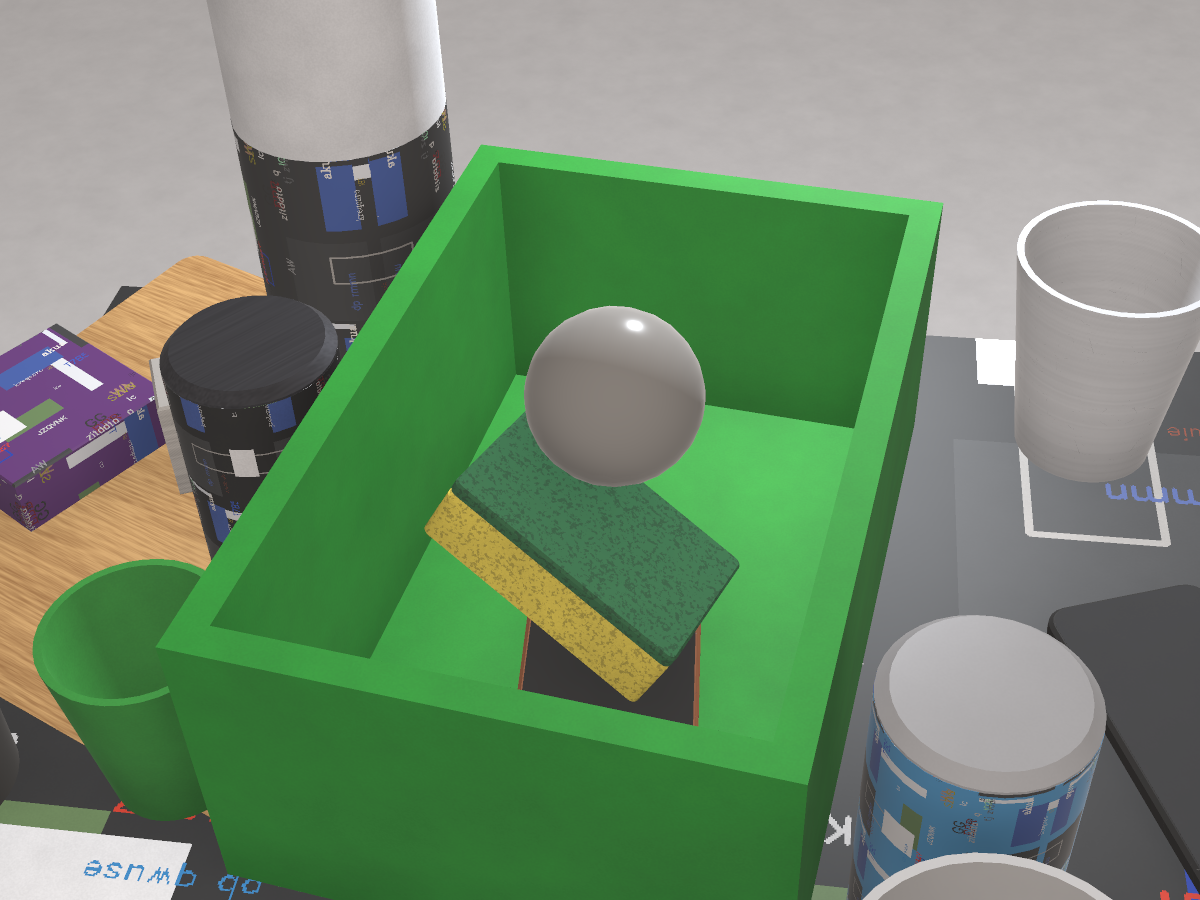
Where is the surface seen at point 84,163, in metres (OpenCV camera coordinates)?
(-0.803, -0.446, 2.509)

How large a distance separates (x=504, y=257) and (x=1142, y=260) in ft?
0.915

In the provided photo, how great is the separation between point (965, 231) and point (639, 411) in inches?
72.09

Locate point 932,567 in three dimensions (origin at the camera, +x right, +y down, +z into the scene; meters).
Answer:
(0.138, 0.049, 0.670)

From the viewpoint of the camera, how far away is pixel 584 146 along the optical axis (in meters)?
2.502

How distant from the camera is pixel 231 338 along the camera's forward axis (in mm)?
600

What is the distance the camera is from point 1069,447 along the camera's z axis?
2.273ft

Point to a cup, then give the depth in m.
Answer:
[1096, 356], 0.650 m

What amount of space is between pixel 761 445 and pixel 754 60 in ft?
6.820

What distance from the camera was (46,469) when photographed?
0.692m

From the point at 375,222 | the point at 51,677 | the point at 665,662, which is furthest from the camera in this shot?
the point at 375,222

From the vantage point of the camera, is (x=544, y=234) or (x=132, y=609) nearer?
(x=132, y=609)

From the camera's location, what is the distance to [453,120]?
101.32 inches

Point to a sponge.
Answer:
(584,558)

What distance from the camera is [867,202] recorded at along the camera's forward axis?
0.659m

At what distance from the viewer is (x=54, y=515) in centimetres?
70.7

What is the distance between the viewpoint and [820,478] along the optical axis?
0.708 m

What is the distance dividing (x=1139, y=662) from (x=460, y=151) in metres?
2.007

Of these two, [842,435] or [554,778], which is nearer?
[554,778]
